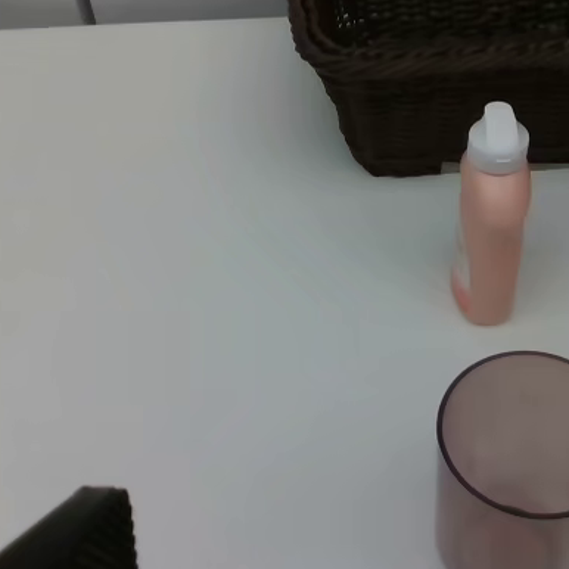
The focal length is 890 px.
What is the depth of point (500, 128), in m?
0.404
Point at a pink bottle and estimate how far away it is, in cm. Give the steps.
Position in the image: (496, 229)
Opposite edges: (461, 211), (527, 216)
Span in the image = sqrt((527 - 461)^2 + (216 - 211)^2) = 66 px
True span: about 3.1 cm
Distance = focal length * true span / span in the image = 890 * 3.1 / 66 = 41.8 cm
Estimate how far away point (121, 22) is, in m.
0.677
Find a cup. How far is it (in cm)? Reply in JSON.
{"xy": [534, 481], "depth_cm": 38.9}
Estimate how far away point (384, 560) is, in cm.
38.8
